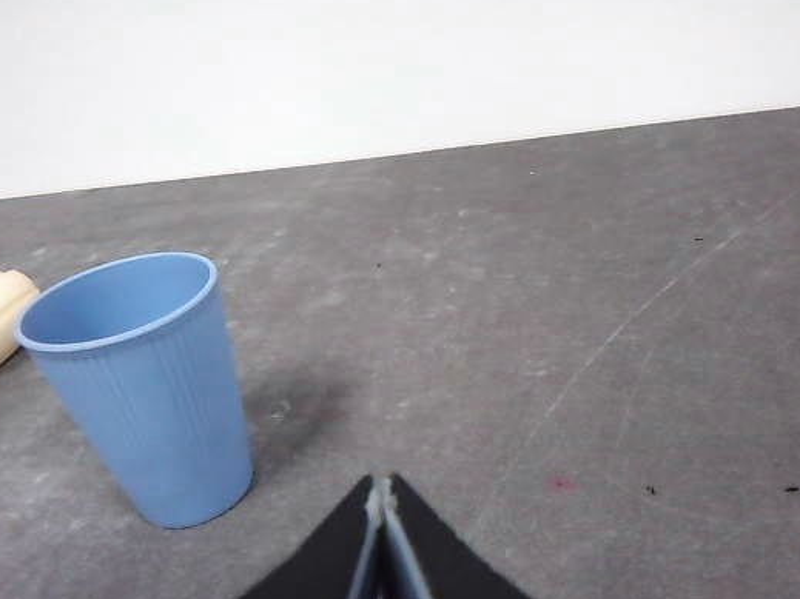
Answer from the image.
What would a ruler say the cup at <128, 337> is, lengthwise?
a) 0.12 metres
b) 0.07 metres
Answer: a
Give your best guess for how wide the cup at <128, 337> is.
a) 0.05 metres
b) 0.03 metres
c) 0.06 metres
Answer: c
